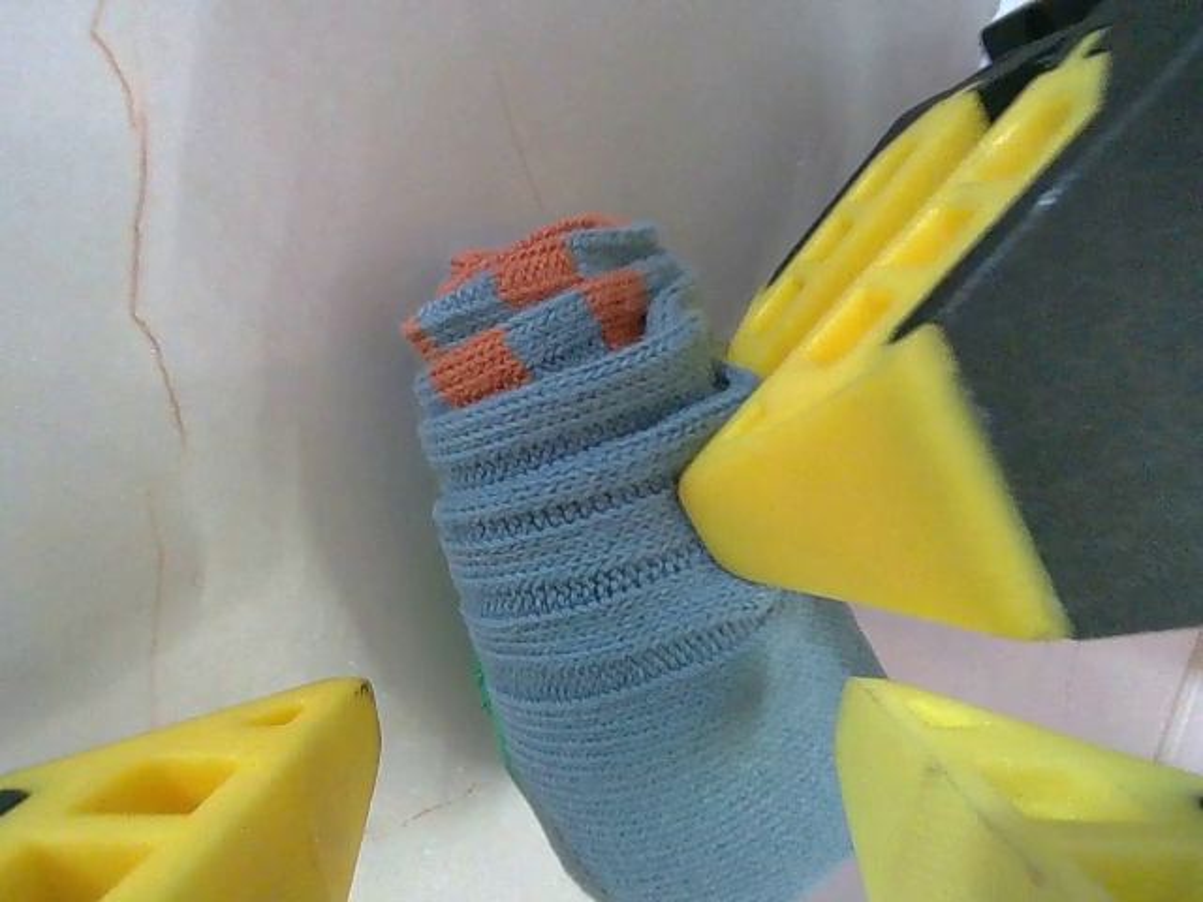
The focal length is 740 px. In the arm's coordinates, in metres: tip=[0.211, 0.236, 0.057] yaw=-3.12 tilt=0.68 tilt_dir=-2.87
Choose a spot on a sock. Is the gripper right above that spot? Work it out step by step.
Sock: at (662, 690)
Going straight down, the gripper lands at: (605, 712)
Offset right in the image ≈ 0.006 m
Offset up in the image ≈ 0.003 m
Image right, in the arm's axes = (cos(yaw), sin(yaw)) = (cos(-3.12), sin(-3.12)) = (-1.000, -0.022)
Image up, in the arm's axes = (-sin(yaw), cos(yaw)) = (0.022, -1.000)
Move = offset right * image right + offset up * image up = 0.006 * (-1.000, -0.022) + 0.003 * (0.022, -1.000) = (-0.006, -0.003) m
Target = tip + move = (0.211, 0.236) + (-0.006, -0.003) = (0.205, 0.233) m
Length of the move = sqrt((-0.006)^2 + (-0.003)^2) = 0.007 m
Lined up (within 0.02 m)? 0.007 < 0.02, so yes
